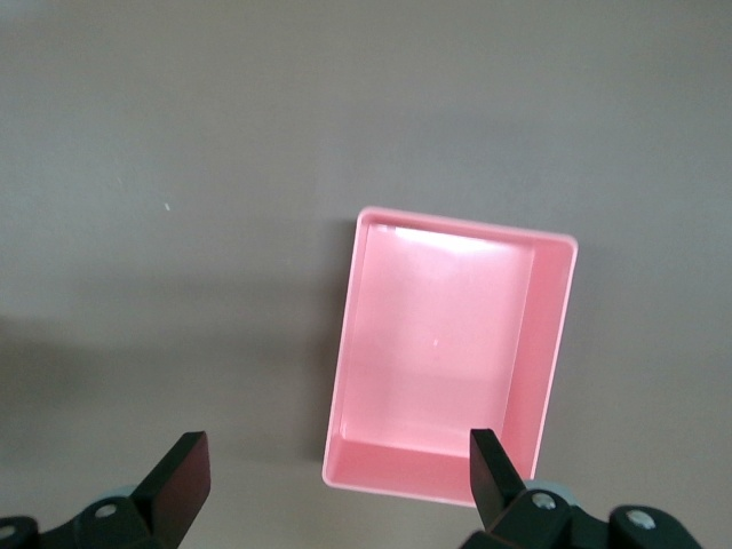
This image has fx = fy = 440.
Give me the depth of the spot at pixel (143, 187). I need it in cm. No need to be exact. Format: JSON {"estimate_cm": 58}
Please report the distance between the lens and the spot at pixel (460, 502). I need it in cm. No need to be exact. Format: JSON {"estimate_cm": 51}
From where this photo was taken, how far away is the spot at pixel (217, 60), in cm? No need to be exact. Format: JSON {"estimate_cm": 56}
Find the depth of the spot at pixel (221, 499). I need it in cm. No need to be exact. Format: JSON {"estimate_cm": 61}
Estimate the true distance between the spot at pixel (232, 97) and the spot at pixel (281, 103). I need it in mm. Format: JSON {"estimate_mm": 64}
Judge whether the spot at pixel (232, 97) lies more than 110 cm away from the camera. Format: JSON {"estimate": false}
